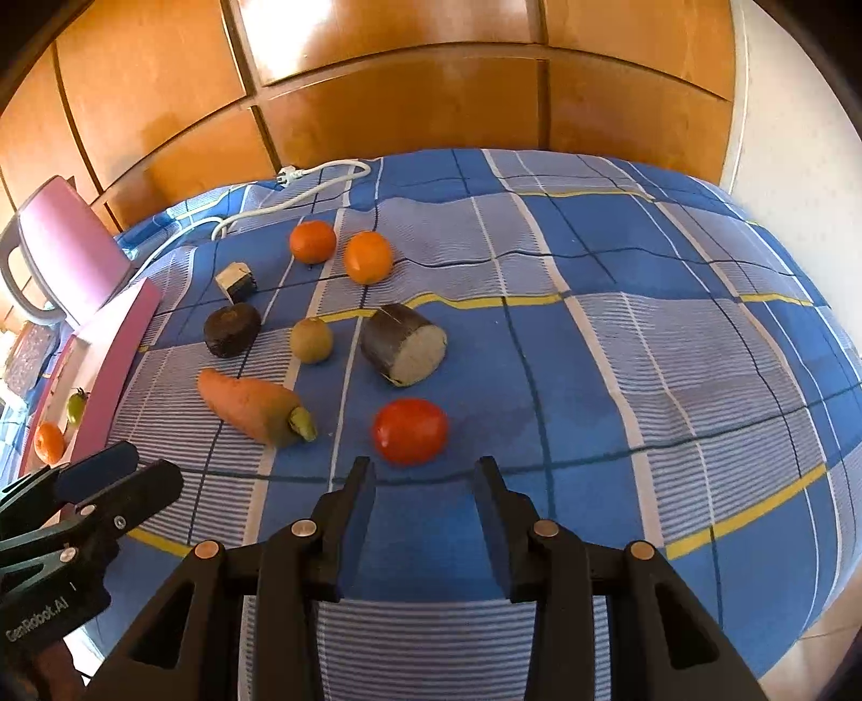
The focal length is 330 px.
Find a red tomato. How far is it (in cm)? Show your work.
Pixel: (411, 431)
Edges: (370, 432), (448, 432)
Span in pixels = 448 − 370 = 78 px
Actual span ≈ 3.2 cm
Depth = focal length × actual span / span in pixels = 330 × 3.2 / 78 = 13.5 cm
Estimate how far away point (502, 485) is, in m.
0.10
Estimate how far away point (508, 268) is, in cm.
21.5
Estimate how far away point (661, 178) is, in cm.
30.7
